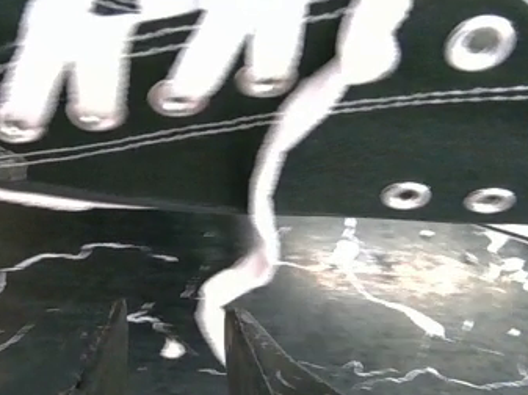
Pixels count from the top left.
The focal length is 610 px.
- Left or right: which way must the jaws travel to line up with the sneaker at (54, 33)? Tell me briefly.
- Left, no doubt.
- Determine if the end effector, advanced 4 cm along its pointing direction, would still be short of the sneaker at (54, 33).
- no
